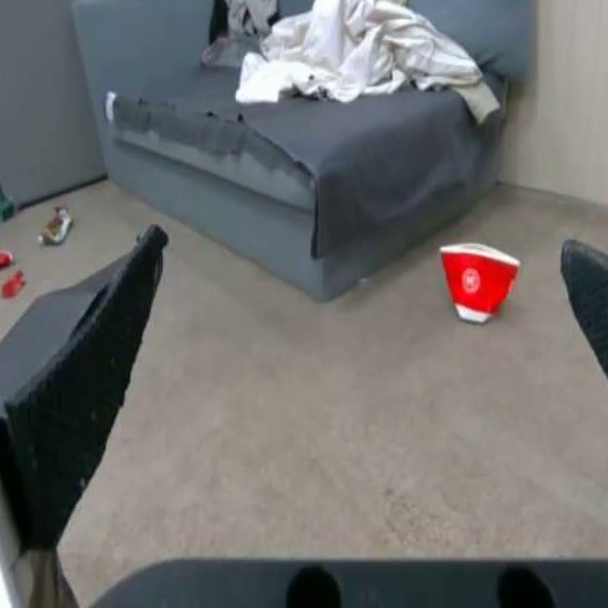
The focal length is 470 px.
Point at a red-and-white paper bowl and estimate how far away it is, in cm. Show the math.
Location: (479, 279)
Edge pixels: (447, 286), (516, 278)
Span in pixels = √((516 - 447)² + (286 - 278)²) = 69 px
Real span ≈ 13.1 cm
Distance = focal length × real span / span in pixels = 470 × 13.1 / 69 = 89.2 cm
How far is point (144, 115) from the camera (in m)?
1.413
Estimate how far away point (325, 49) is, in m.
1.232
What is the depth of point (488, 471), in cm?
66.0
